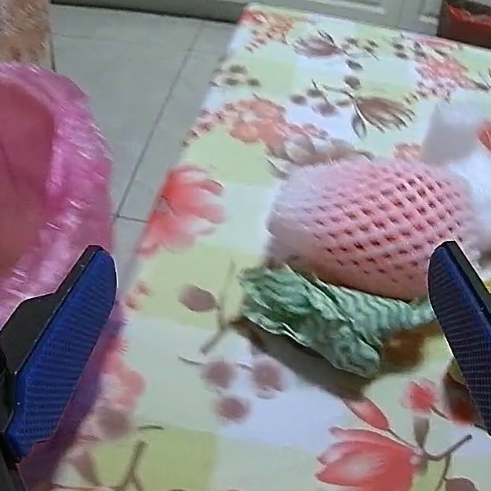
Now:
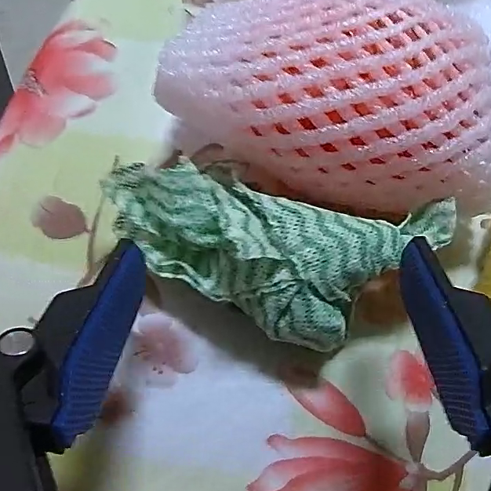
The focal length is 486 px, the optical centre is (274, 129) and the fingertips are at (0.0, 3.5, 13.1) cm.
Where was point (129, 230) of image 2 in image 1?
[251, 306]
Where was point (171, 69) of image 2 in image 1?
[279, 212]
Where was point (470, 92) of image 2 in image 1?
[456, 226]
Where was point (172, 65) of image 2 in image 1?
[279, 209]
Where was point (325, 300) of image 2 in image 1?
[368, 343]
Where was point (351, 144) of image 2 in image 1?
[384, 258]
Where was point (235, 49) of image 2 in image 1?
[317, 201]
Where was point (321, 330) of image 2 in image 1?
[367, 360]
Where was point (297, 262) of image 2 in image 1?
[353, 321]
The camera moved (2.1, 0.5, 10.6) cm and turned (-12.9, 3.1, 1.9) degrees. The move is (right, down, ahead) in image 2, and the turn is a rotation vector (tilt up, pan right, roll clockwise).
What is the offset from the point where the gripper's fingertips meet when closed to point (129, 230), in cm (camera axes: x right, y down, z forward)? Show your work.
Match in image 1: (251, 306)
Lens distortion: small
Without the rotation = (251, 306) rotated by (12.9, -3.1, -1.9) degrees = (230, 191)
Parallax in x = 230 - 129 = 101 px
Pixels from centre = 230 - 274 = -44 px
Depth = (focal length * move right - pixels from centre * move ahead) / parallax = (486 * 2.1 - (-44) * 10.6) / 101 = (1020.6 - (-466.4)) / 101 = 1487 / 101 = 14.7 cm
Right of the camera: about -4.7 cm
Down from the camera: about 3.2 cm
From the fingertips = (right, down, depth) - fingertips = (-4.7, 3.2, 14.7) - (0.0, 3.5, 13.1) = (-4.7, -0.3, 1.6) cm
Is that point where the fingertips would close? no
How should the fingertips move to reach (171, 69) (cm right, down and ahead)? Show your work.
Match in image 1: (279, 212)
Lens distortion: small
Without the rotation = (279, 212) rotated by (12.9, -3.1, -1.9) degrees = (254, 102)
Parallax in x = 254 - 171 = 83 px
Pixels from centre = 254 - 274 = -20 px
Depth = (focal length * move right - pixels from centre * move ahead) / parallax = (486 * 2.1 - (-20) * 10.6) / 83 = (1020.6 - (-212)) / 83 = 1232.6 / 83 = 14.9 cm
Right of the camera = (x - centre x) * depth / focal length = (171 - 274) * 14.9 / 486 = -3.2 cm
Down from the camera = (y - centre y) * depth / focal length = (69 - 129) * 14.9 / 486 = -1.8 cm
From the fingertips = (right, down, depth) - fingertips = (-3.2, -1.8, 14.9) - (0.0, 3.5, 13.1) = (-3.2, -5.3, 1.8) cm
Is that point where the fingertips would close? no
